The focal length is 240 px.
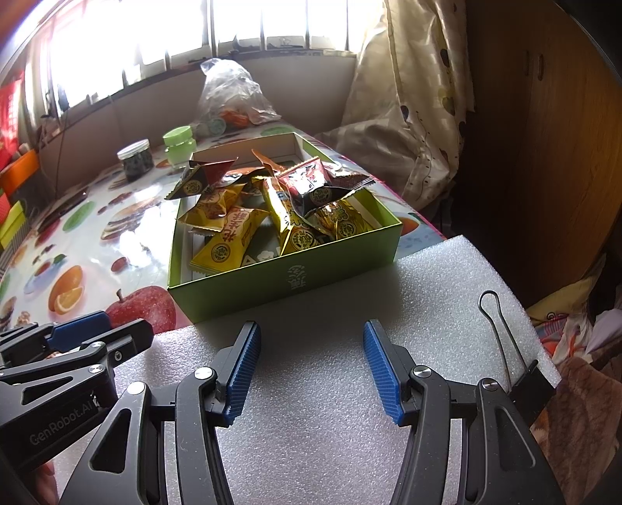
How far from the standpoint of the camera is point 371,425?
91mm

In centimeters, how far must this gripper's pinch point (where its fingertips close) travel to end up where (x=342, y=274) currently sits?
4.2

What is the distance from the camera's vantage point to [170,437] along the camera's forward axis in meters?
0.085

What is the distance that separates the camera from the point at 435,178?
0.510 m

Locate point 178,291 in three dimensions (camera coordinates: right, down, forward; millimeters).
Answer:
(-72, 15, 116)

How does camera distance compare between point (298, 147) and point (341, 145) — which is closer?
point (298, 147)

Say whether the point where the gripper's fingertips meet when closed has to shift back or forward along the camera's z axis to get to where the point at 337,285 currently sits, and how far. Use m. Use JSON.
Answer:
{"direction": "forward", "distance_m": 0.022}

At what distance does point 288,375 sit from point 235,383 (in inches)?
1.71

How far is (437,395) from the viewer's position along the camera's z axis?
0.199 feet

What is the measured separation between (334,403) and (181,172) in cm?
38.3

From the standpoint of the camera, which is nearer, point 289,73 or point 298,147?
point 298,147

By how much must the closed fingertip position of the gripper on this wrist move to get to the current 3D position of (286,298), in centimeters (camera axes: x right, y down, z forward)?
(-1.6, -1.6, 1.6)

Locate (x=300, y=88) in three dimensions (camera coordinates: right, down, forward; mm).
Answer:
(-29, -535, 584)

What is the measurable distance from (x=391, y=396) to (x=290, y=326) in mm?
73

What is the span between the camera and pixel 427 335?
4.71 inches

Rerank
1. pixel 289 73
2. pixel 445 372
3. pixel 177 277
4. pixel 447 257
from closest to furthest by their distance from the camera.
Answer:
pixel 445 372, pixel 177 277, pixel 447 257, pixel 289 73

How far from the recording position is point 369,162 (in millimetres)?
580

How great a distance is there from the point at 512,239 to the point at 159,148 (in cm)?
106.8

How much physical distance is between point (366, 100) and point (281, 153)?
1.630ft

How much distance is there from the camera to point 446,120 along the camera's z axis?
451 mm

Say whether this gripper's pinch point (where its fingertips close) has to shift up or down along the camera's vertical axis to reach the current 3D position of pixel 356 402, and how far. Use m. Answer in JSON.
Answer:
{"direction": "down", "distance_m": 0.030}

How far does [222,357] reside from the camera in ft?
0.283

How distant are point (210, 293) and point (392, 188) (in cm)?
56.3

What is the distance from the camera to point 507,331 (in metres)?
0.110

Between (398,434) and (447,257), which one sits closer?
(398,434)

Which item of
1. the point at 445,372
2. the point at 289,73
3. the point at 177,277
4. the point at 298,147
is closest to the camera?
the point at 445,372

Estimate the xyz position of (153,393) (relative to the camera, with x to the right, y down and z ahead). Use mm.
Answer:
(-56, 46, 63)
